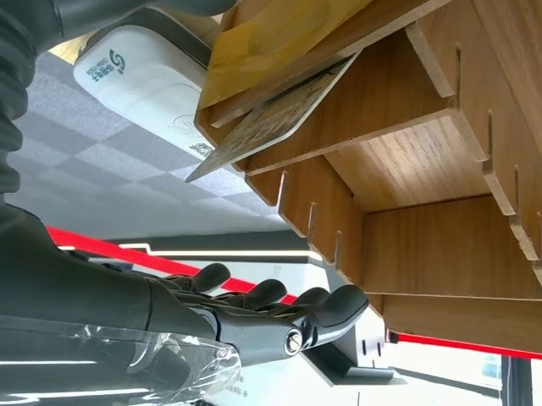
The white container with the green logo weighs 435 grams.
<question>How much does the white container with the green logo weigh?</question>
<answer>The white container with the green logo weighs 435 grams.</answer>
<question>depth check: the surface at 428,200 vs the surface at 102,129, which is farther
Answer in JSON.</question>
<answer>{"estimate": "surface at 102,129"}</answer>
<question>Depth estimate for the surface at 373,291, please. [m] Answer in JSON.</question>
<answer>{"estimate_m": 0.204}</answer>
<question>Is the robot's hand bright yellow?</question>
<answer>No, it's black.</answer>
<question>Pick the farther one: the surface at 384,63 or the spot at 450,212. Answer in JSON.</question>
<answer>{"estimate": "spot at 450,212"}</answer>
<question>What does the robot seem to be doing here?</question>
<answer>It seems to be working at a wooden shelf unit with its black hand held close by, though the exact task isn't clear.</answer>
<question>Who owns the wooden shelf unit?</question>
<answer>I can't tell from the photo who owns the wooden shelf unit.</answer>
